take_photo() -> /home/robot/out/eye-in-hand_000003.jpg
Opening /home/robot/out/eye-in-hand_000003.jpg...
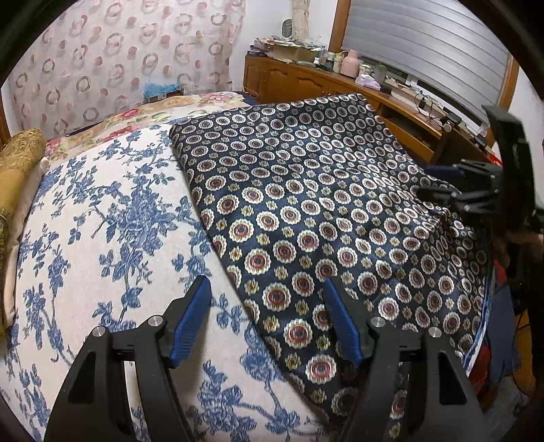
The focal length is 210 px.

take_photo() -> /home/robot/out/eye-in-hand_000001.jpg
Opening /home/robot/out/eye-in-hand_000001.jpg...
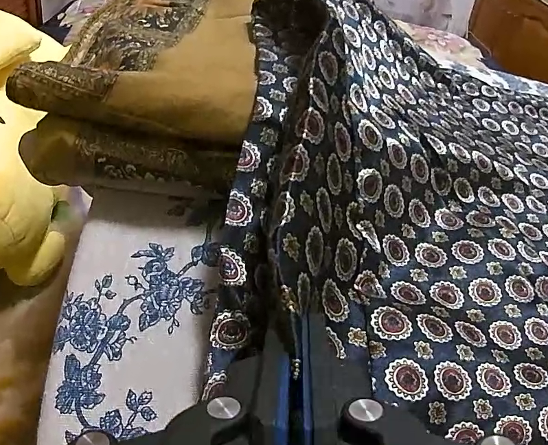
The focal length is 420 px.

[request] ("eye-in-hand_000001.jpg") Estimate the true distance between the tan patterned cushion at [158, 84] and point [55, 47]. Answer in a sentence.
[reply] It comes to 46.5 centimetres.
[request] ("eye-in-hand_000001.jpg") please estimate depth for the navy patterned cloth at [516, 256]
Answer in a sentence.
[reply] It's roughly 19.2 centimetres from the lens.
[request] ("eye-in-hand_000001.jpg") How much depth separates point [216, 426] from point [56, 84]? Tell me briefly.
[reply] Around 9.7 centimetres, I think.
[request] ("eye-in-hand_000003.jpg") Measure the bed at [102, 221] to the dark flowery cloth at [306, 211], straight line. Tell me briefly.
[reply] Straight line: 17.2 centimetres.
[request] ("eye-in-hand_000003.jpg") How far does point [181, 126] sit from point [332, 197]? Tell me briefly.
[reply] Somewhere around 18.3 centimetres.
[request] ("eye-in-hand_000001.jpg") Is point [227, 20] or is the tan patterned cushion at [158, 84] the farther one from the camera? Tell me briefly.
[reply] Point [227, 20], by depth.
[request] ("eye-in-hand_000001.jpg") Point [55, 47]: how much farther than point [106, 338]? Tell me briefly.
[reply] Roughly 36.2 centimetres farther from the camera.
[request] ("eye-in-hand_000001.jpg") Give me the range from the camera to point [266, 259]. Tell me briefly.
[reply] 14.3 centimetres from the camera.
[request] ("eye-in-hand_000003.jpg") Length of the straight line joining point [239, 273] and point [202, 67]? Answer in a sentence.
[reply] That's roughly 206.5 centimetres.
